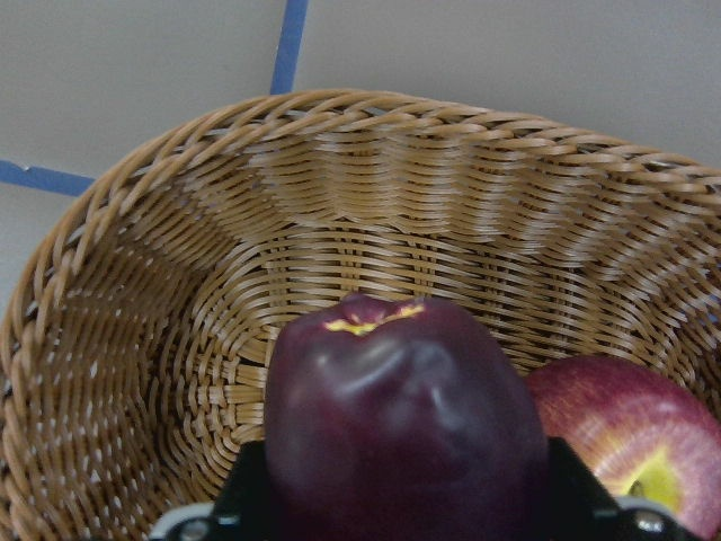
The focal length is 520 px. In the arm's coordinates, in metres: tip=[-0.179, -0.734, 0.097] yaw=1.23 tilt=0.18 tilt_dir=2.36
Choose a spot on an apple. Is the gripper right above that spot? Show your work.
Apple: at (642, 433)
Going straight down, the gripper lands at: (401, 459)
Gap right in the image ≈ 0.084 m
Gap up in the image ≈ 0.002 m
Image right, in the arm's axes = (cos(yaw), sin(yaw)) = (cos(1.23), sin(1.23)) = (0.334, 0.942)
Image up, in the arm's axes = (-sin(yaw), cos(yaw)) = (-0.942, 0.334)
Move = gap right * image right + gap up * image up = 0.084 * (0.334, 0.942) + 0.002 * (-0.942, 0.334) = (0.026, 0.080) m
Goal = tip + move = (-0.179, -0.734) + (0.026, 0.080) = (-0.153, -0.654) m
Length of the move = sqrt(0.026^2 + 0.080^2) = 0.084 m
Lined up (within 0.02 m)? 0.084 >= 0.02, so no
